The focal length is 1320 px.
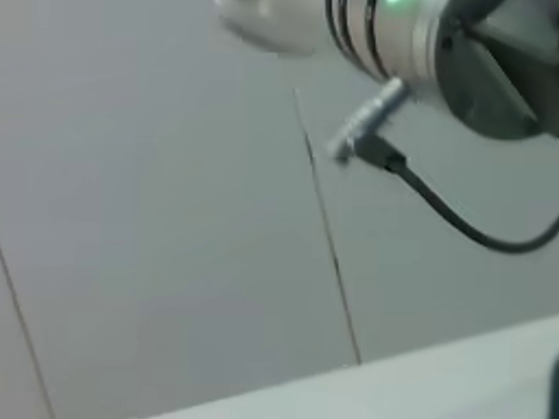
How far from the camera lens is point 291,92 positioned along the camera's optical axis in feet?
4.56

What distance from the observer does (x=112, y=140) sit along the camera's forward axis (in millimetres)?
1416

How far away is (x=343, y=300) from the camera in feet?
4.76

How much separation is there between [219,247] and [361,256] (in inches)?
6.04

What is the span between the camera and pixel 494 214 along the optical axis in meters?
1.41

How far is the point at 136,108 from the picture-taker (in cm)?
140.3

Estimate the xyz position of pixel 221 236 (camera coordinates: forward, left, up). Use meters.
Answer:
(1.440, 0.062, -0.030)

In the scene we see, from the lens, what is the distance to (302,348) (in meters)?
1.47

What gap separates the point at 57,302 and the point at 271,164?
281mm

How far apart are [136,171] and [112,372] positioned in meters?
0.23

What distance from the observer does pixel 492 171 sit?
4.592 feet

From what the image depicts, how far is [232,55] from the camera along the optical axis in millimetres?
1381

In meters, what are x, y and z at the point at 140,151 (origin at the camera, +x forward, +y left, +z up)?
(1.417, 0.144, 0.060)

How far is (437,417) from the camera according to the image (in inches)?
27.69

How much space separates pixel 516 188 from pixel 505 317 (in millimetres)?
149

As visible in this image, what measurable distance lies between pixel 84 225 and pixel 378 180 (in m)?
0.32

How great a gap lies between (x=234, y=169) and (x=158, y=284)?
6.17 inches

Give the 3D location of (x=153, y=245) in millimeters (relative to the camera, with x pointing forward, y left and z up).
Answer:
(1447, 134, -39)
